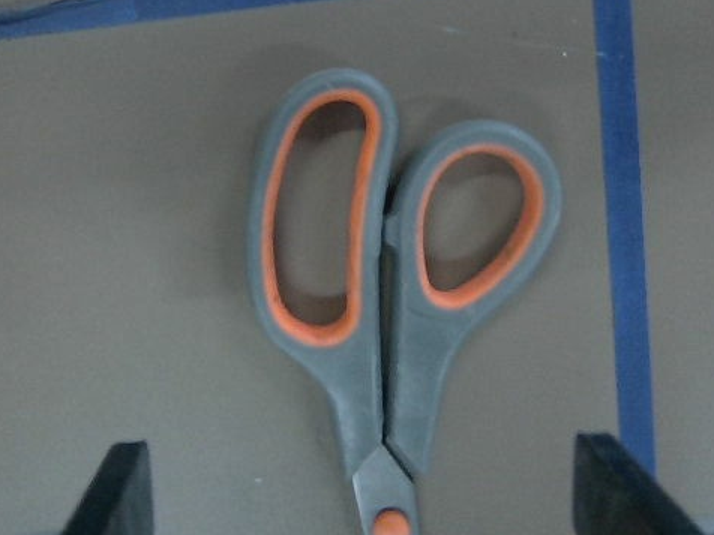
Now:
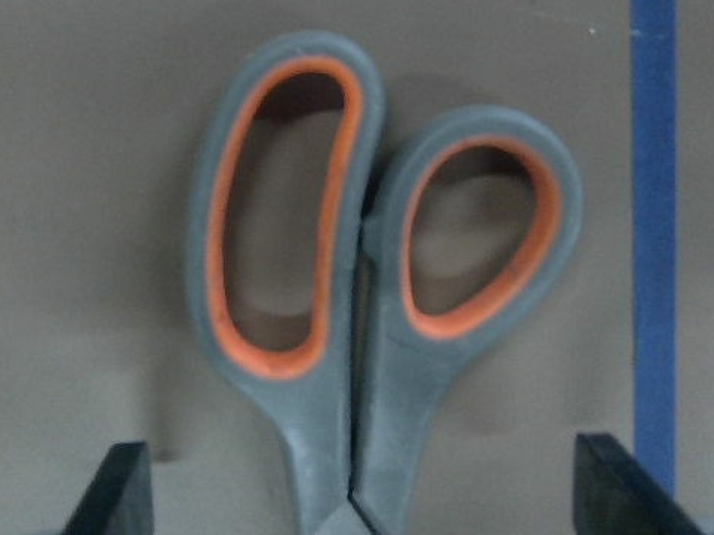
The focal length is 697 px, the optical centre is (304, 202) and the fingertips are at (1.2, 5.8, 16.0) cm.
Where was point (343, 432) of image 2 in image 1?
[376, 387]
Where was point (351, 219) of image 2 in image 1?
[376, 216]
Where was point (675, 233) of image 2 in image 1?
[642, 215]
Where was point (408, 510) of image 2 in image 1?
[432, 449]
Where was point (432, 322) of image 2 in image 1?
[444, 296]
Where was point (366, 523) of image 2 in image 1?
[398, 462]
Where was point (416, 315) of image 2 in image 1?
[431, 291]
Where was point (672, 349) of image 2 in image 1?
[645, 312]
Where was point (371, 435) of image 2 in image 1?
[398, 389]
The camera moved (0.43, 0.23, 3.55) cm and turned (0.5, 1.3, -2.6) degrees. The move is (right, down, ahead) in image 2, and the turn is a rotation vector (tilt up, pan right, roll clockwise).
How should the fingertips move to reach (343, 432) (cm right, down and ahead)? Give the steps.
Same point in image 1: (376, 387)
Lens distortion: small
Corrected for the turn = (376, 387) rotated by (-0.5, -1.3, 2.6) degrees = (352, 396)
Parallax in y = 396 - 432 = -36 px
Pixels from centre = 396 - 202 = 194 px
Depth = (focal length * move down - pixels from centre * move ahead) / parallax = (697 * 0.23 - 194 * 3.55) / (-36) = (160.31 - 688.7) / (-36) = -528.39 / (-36) = 14.7 cm
Right of the camera = (x - centre x) * depth / focal length = (343 - 304) * 14.7 / 697 = 0.8 cm
Down from the camera = (y - centre y) * depth / focal length = (432 - 202) * 14.7 / 697 = 4.9 cm
Offset = (right, down, depth) - fingertips = (0.8, 4.9, 14.7) - (1.2, 5.8, 16.0) = (-0.4, -0.9, -1.3) cm
Is that point where the fingertips would close? maybe
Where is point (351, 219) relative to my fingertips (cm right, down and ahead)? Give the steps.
Same point in image 1: (376, 216)
Lens distortion: small
Corrected for the turn = (376, 216) rotated by (-0.5, -1.3, 2.6) degrees = (359, 225)
Parallax in x = 359 - 351 = 8 px, too small to triangulate
Depth ≈ 14.1 cm
Right of the camera = (x - centre x) * depth / focal length = (351 - 304) * 14.1 / 697 = 1.0 cm
Down from the camera = (y - centre y) * depth / focal length = (219 - 202) * 14.1 / 697 = 0.3 cm
Offset = (right, down, depth) - fingertips = (1.0, 0.3, 14.1) - (1.2, 5.8, 16.0) = (-0.2, -5.5, -1.9) cm
Is that point where the fingertips would close? no
